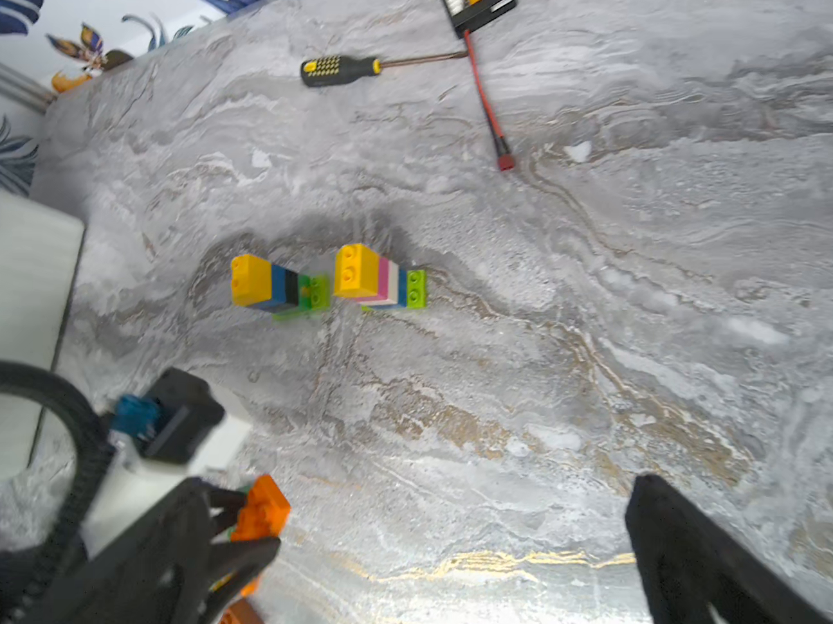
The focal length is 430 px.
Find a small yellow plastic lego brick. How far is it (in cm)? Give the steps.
Position in the image: (356, 282)
Edges: (356, 296), (359, 244)
Apparent size = sqrt((359 - 356)^2 + (296 - 244)^2) = 52 px
Physical size: about 3.6 cm
Depth = focal length * physical size / apparent size = 430 * 3.6 / 52 = 29.8 cm
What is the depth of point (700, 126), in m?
0.351
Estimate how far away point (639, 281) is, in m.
0.336
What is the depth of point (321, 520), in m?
0.382
